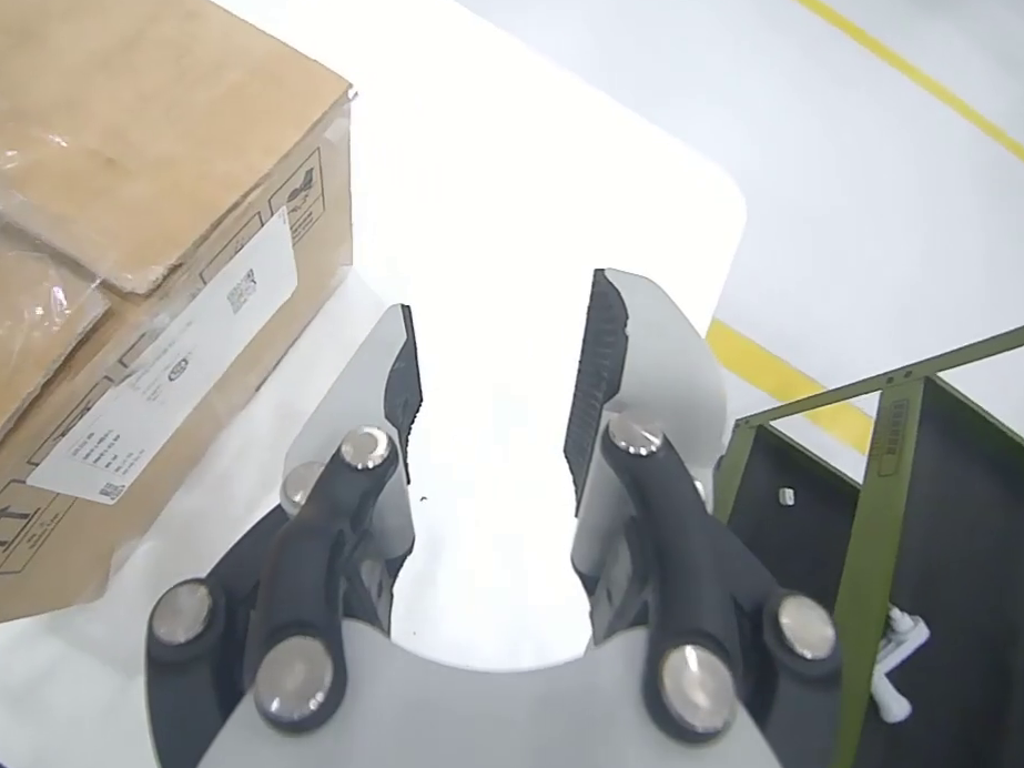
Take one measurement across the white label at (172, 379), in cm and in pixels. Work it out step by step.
True size: about 12.8 cm
Edges: (66, 493), (293, 250)
Size in pixels = sqrt((293 - 66)^2 + (493 - 250)^2) = 333 px
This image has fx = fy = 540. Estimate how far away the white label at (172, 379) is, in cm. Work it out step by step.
Depth = focal length * true size / size in pixels = 540 * 12.8 / 333 = 20.8 cm
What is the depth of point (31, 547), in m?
0.184
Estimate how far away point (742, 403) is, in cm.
112.9
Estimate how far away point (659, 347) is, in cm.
10.2
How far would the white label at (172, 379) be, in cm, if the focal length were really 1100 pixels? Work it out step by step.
Depth = focal length * true size / size in pixels = 1100 * 12.8 / 333 = 42.3 cm
